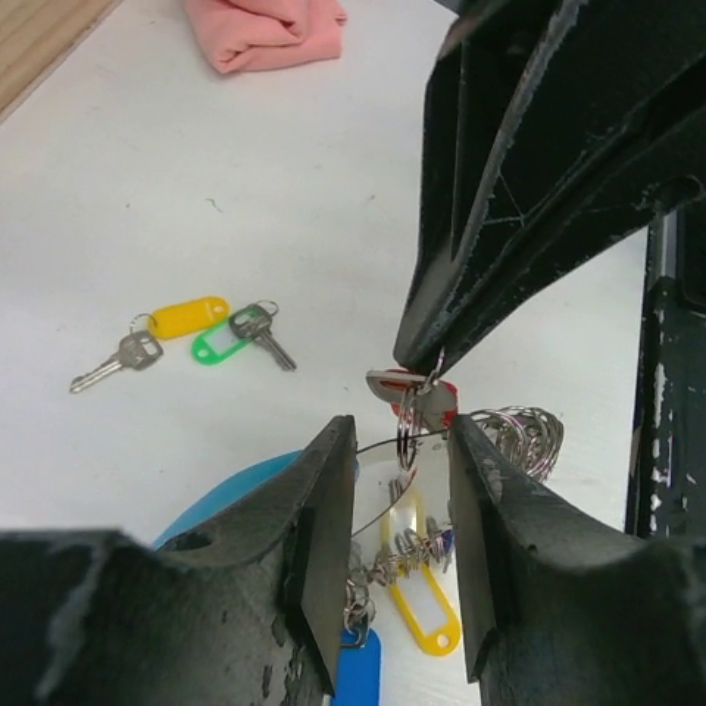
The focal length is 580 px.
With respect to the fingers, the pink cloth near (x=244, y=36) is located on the left.
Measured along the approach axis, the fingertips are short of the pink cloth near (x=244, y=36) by 40.6 cm.
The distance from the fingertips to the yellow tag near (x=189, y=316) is 24.1 cm.
